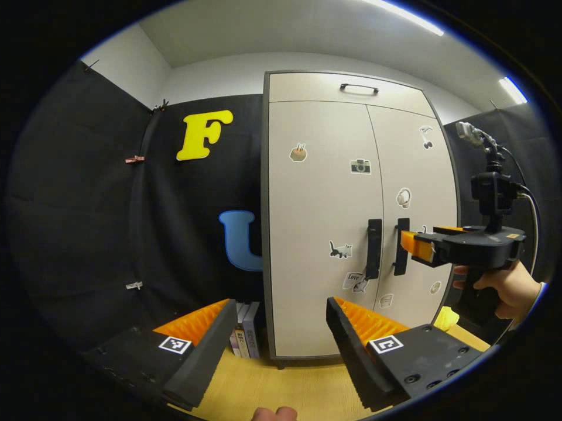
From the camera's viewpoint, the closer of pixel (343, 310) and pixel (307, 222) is pixel (343, 310).
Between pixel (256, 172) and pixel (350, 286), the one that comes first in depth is pixel (350, 286).
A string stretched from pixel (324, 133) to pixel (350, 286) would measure 0.41 m.
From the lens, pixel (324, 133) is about 0.39 m away.
